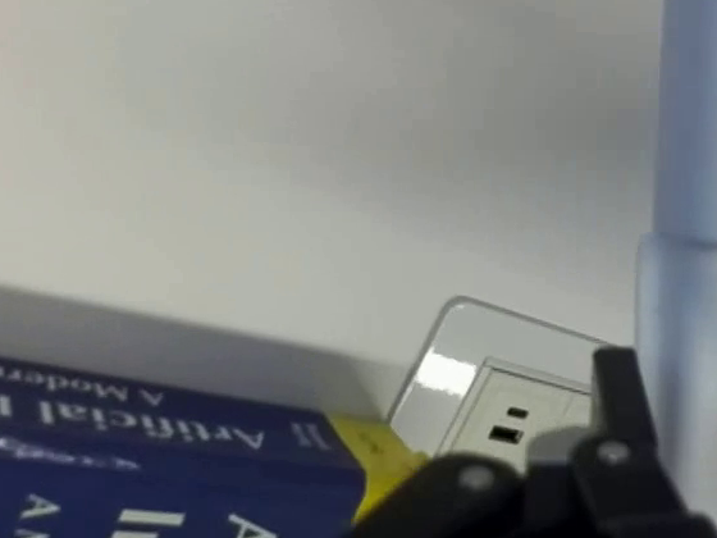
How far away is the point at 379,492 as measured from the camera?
27.5cm

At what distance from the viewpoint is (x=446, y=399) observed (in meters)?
0.310

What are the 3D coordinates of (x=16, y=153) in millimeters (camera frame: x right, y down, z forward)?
(-78, -27, 241)

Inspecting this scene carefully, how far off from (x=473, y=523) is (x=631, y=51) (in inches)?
8.11

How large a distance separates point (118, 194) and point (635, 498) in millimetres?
175

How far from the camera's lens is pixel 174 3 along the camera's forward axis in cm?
23.6

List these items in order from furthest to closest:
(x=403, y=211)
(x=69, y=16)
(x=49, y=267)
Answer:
1. (x=403, y=211)
2. (x=49, y=267)
3. (x=69, y=16)

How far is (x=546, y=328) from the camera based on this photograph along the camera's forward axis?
0.311m

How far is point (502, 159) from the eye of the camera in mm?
279

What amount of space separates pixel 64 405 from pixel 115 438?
0.015 meters

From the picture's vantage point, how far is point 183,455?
255 mm

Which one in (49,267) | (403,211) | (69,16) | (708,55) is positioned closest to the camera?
(708,55)

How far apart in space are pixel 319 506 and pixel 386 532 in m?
0.165

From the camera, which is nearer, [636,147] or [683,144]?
[683,144]

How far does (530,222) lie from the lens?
0.291m

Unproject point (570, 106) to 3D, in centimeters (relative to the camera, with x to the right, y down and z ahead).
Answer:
(6.4, -4.9, 27.9)

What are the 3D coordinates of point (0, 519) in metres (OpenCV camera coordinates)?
(-0.083, 0.060, 0.242)

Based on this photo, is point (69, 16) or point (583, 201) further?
point (583, 201)

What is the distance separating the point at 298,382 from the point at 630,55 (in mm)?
141

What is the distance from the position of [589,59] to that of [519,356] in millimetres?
101

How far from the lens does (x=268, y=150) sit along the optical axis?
258 mm

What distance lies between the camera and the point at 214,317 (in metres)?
0.274

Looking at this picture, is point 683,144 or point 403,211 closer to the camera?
point 683,144
